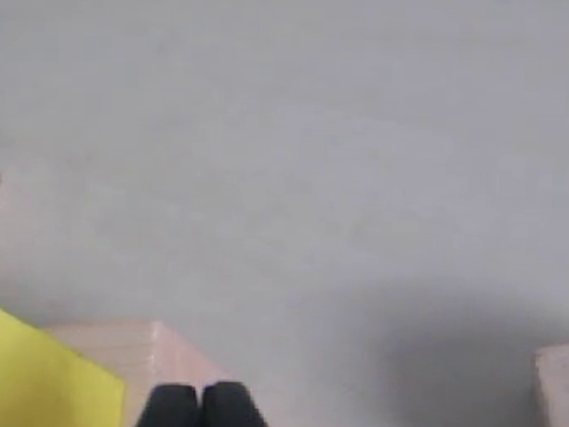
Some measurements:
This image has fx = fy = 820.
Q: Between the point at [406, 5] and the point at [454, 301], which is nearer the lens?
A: the point at [454, 301]
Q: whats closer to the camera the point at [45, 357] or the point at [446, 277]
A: the point at [45, 357]
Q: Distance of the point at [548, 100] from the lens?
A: about 10.8 in
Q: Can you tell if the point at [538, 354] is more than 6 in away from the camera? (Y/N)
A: Y
